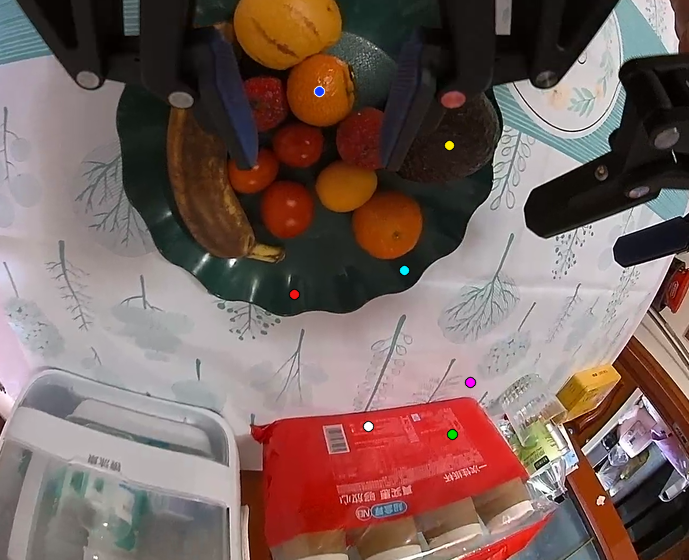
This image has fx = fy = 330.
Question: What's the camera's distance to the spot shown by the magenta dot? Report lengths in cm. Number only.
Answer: 39.0

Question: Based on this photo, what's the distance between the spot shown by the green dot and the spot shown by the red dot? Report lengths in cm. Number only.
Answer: 26.1

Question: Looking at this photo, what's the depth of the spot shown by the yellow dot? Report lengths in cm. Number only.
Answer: 15.6

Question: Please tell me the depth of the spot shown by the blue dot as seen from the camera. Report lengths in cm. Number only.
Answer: 14.0

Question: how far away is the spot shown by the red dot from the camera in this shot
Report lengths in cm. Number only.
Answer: 23.3

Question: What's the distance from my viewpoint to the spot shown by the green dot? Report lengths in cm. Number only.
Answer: 34.1

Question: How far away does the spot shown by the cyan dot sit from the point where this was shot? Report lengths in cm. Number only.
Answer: 23.7

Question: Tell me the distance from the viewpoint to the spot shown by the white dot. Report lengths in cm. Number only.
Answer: 34.9

